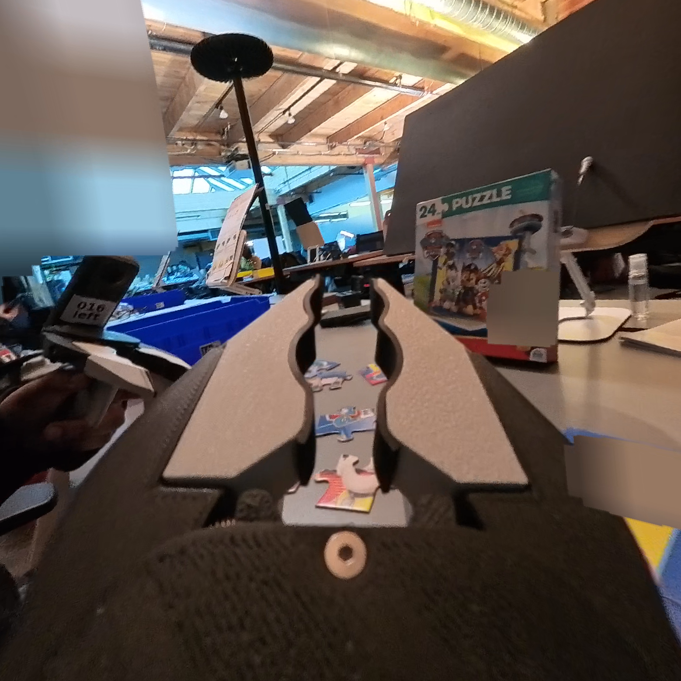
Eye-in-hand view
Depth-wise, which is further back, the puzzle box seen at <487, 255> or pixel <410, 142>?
Pixel <410, 142>
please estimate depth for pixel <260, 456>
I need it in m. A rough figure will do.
0.07 meters
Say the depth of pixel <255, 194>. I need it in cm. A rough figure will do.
144 centimeters
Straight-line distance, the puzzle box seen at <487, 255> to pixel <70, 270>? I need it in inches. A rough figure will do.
94 inches
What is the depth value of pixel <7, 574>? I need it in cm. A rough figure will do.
28 centimeters
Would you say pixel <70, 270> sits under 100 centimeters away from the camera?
No
